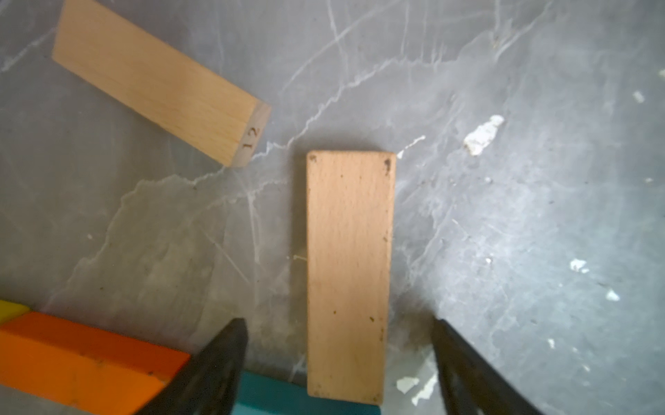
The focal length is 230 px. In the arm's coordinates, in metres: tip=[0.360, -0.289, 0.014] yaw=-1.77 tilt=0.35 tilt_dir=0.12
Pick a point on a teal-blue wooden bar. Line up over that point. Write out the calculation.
Teal-blue wooden bar: pixel (266, 395)
Going straight down, the gripper lands at: (334, 332)
Error right in the picture ≈ -0.029 m
Error up in the picture ≈ -0.027 m
Picture right, in the arm's axes = (cos(yaw), sin(yaw)) = (cos(-1.77), sin(-1.77)) = (-0.198, -0.980)
Picture up, in the arm's axes = (-sin(yaw), cos(yaw)) = (0.980, -0.198)
Move = error right · picture right + error up · picture up = -0.029 · (-0.198, -0.980) + (-0.027) · (0.980, -0.198) = (-0.021, 0.034) m
New position = tip + move = (0.360, -0.289) + (-0.021, 0.034) = (0.339, -0.255) m
Distance to move = √((-0.021)² + 0.034²) = 0.040 m
Lined up before the move (within 0.02 m)? 0.040 ≥ 0.02, so no
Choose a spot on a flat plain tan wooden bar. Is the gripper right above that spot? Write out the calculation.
Flat plain tan wooden bar: pixel (349, 277)
Going straight down, the gripper lands at: (334, 332)
Error right in the picture ≈ 0.006 m
Error up in the picture ≈ 0.027 m
Picture right, in the arm's axes = (cos(yaw), sin(yaw)) = (cos(-1.77), sin(-1.77)) = (-0.198, -0.980)
Picture up, in the arm's axes = (-sin(yaw), cos(yaw)) = (0.980, -0.198)
Move = error right · picture right + error up · picture up = 0.006 · (-0.198, -0.980) + 0.027 · (0.980, -0.198) = (0.025, -0.011) m
New position = tip + move = (0.360, -0.289) + (0.025, -0.011) = (0.385, -0.300) m
Distance to move = √(0.025² + (-0.011)²) = 0.027 m
Lined up (within 0.02 m)? 0.027 ≥ 0.02, so no
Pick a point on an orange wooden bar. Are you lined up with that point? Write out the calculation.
Orange wooden bar: pixel (82, 362)
Going straight down, the gripper lands at: (334, 332)
Error right in the picture ≈ -0.111 m
Error up in the picture ≈ -0.016 m
Picture right, in the arm's axes = (cos(yaw), sin(yaw)) = (cos(-1.77), sin(-1.77)) = (-0.198, -0.980)
Picture up, in the arm's axes = (-sin(yaw), cos(yaw)) = (0.980, -0.198)
Move = error right · picture right + error up · picture up = -0.111 · (-0.198, -0.980) + (-0.016) · (0.980, -0.198) = (0.006, 0.112) m
New position = tip + move = (0.360, -0.289) + (0.006, 0.112) = (0.366, -0.177) m
Distance to move = √(0.006² + 0.112²) = 0.112 m
Lined up (within 0.02 m)? 0.112 ≥ 0.02, so no
